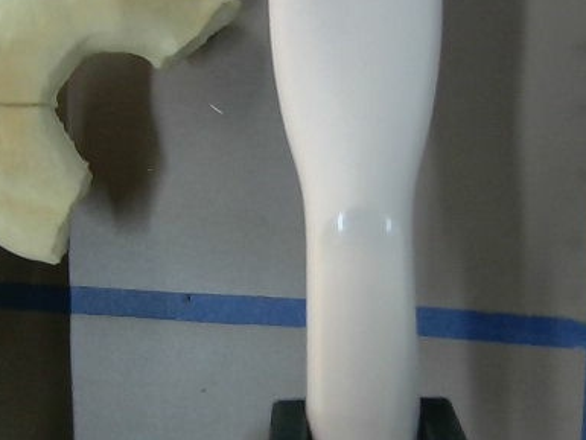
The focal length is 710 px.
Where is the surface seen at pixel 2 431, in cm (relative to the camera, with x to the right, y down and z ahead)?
(-10.2, 7.4, 25.2)

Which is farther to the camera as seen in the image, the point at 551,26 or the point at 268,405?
the point at 268,405

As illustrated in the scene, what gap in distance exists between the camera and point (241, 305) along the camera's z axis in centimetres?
23.5

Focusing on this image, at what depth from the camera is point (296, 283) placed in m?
0.232

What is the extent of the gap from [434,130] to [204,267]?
8.7 centimetres

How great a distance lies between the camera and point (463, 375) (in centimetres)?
22.7

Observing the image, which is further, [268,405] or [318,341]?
[268,405]

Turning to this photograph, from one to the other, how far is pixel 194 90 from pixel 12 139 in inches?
2.27

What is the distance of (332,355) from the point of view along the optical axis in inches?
6.04

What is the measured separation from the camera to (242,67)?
9.01 inches

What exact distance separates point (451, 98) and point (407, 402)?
10.5 centimetres

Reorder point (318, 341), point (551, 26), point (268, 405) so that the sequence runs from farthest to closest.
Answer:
point (268, 405) → point (551, 26) → point (318, 341)

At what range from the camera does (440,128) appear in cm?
22.1

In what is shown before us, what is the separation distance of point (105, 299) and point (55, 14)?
94mm

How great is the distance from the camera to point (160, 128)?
0.234 metres

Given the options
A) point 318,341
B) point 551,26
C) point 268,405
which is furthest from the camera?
point 268,405

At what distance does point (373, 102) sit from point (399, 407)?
0.067 meters

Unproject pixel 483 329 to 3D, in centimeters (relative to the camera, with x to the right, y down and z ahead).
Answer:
(6.0, 3.5, 22.5)

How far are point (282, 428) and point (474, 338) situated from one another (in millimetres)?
100

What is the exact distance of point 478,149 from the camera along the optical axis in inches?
8.65

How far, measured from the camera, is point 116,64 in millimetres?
235

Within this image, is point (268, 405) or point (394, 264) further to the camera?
point (268, 405)

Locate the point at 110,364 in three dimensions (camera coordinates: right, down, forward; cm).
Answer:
(-6.2, 4.9, 24.4)
